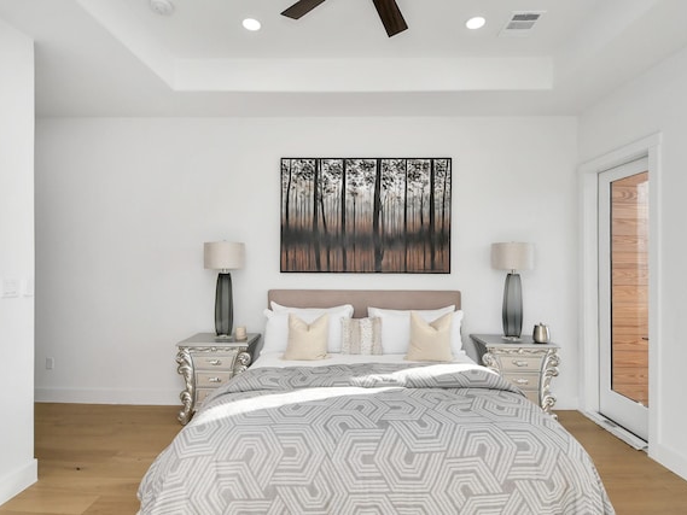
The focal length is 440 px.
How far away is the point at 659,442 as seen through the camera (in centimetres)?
303

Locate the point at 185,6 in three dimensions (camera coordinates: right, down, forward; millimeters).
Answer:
(-1018, -1617, 2863)

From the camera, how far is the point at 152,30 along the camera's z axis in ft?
10.3

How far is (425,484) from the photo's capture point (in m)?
1.89

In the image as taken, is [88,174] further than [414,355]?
Yes

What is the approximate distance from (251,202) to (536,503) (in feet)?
10.9

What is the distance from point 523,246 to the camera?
150 inches

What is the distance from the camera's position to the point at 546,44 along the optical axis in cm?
331

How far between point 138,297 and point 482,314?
3.28 m

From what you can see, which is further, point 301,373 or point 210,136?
point 210,136

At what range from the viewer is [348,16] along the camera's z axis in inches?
116

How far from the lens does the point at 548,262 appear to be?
417cm

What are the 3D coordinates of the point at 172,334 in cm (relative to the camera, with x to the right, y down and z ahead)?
(-164, 74, 425)

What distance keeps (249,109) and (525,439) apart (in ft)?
11.1

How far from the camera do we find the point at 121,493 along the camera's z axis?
2.62 metres

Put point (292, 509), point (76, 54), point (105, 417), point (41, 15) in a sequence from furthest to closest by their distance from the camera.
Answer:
point (105, 417), point (76, 54), point (41, 15), point (292, 509)

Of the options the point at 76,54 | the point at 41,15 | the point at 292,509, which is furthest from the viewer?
the point at 76,54

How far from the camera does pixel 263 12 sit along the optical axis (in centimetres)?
293

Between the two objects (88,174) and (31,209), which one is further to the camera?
(88,174)

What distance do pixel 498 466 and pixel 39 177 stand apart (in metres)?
4.61

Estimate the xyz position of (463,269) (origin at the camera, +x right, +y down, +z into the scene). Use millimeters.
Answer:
(1125, 114, 4182)

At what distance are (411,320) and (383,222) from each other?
3.52ft

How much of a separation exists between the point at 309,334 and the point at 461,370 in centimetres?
122
